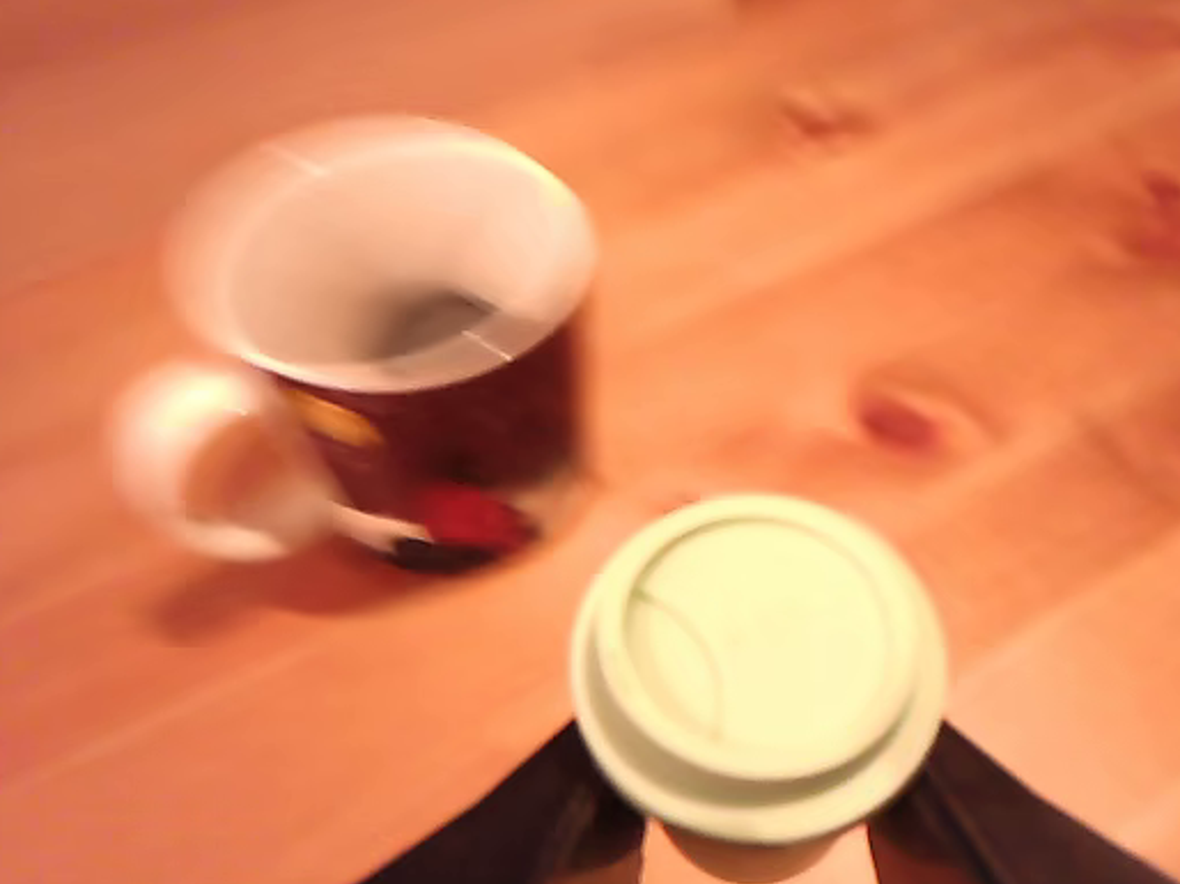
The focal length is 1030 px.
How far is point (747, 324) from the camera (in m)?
0.33
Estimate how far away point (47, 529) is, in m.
0.28
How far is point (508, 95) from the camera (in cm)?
39.2
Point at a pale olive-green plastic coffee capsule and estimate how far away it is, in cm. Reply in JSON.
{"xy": [761, 660], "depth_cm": 9.3}
